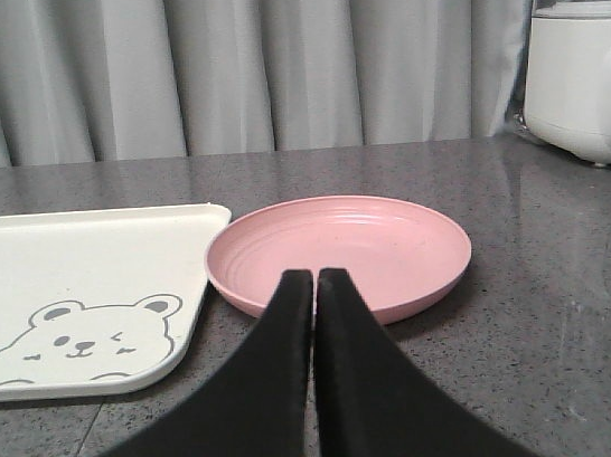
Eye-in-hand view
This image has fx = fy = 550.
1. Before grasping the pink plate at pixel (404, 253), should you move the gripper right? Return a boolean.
True
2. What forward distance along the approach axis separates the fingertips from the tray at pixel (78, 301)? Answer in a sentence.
Along the tool axis, the tray at pixel (78, 301) sits beyond the tool tip by 24.5 cm.
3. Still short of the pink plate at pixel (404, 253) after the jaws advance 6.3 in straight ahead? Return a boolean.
True
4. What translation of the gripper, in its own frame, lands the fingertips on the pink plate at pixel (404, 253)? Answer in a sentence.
The gripper should go 7.5 cm right, 14.8 cm down and 28.7 cm forward.
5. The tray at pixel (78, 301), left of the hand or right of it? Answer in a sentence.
Relative to my fingers, the tray at pixel (78, 301) is on my left.
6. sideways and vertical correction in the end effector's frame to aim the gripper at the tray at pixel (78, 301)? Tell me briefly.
You'd move 16.8 cm left and 16.2 cm down.
